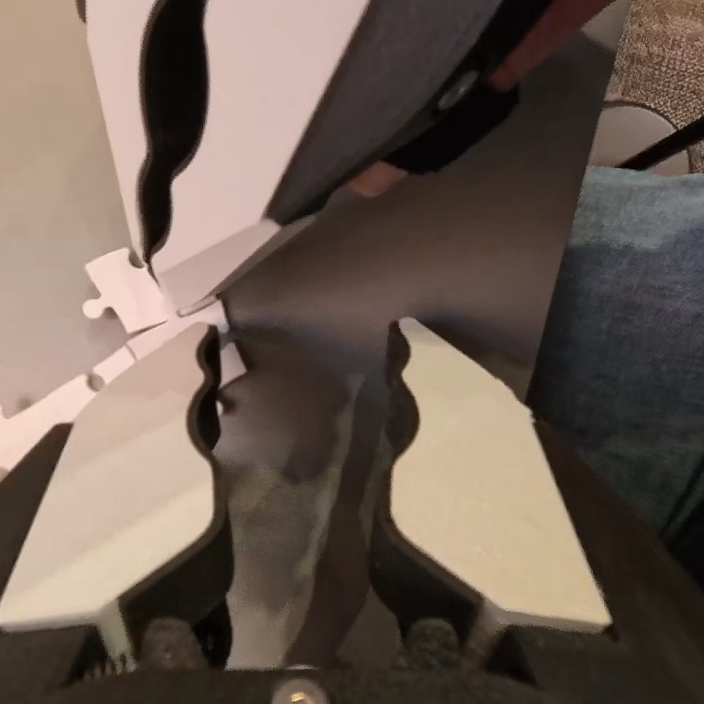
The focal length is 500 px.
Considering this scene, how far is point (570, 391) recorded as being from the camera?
210 mm

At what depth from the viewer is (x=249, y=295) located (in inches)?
5.88

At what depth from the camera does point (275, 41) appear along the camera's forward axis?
0.071 m

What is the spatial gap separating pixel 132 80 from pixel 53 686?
3.94 inches

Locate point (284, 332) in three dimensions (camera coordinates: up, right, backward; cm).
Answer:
(0.6, -2.2, -15.0)

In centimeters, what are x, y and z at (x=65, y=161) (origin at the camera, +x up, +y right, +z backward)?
(5.8, -8.8, -14.5)

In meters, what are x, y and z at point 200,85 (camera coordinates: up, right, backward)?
(0.055, -0.032, -0.102)

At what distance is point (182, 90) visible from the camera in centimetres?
10.0

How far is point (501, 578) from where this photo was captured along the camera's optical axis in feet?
0.218

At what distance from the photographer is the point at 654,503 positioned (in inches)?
7.81

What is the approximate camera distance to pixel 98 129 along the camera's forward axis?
0.146m

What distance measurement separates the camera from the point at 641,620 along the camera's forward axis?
63mm

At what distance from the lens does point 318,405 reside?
151mm
